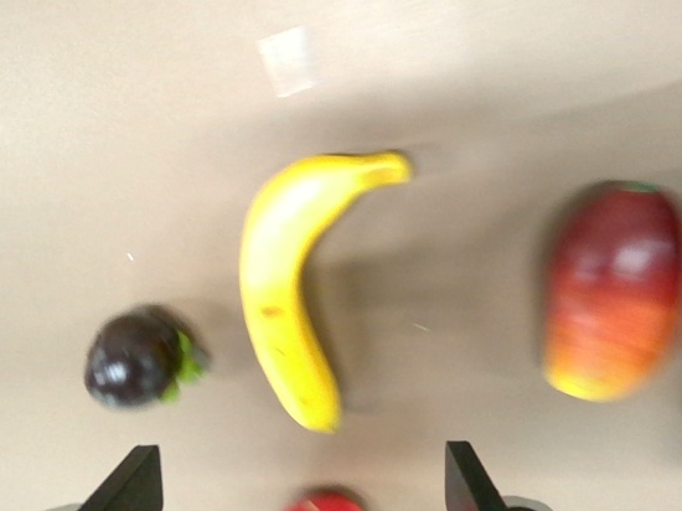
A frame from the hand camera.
From the wrist camera view, how far is the banana from the fingertips in inches?
=> about 5.2 in
Report the depth value at the dark purple fruit. Measure in inches.
=> about 11.4 in
Is the dark purple fruit leftward or rightward of the gripper?
=> left
